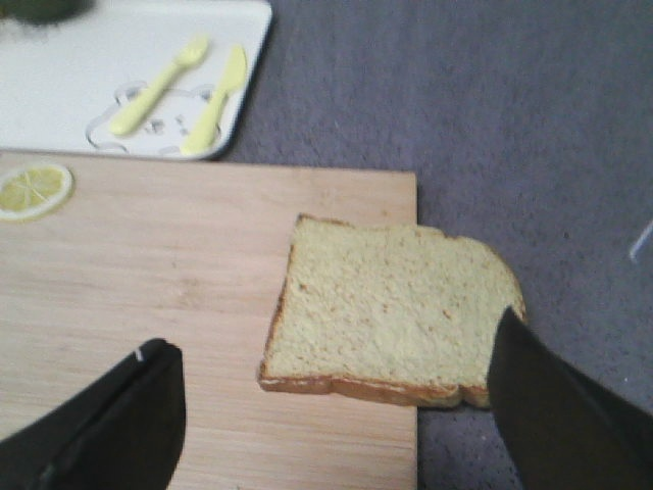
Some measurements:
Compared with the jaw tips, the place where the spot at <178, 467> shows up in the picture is lower.
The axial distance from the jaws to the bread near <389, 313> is 15.7 centimeters.
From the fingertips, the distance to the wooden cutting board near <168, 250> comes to 24.6 centimeters.
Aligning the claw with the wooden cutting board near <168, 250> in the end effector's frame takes 10.8 centimeters to the left and 5.9 centimeters down.
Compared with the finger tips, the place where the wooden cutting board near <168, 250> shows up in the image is higher.
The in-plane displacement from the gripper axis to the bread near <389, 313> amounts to 3.4 centimeters to the right and 7.4 centimeters down.
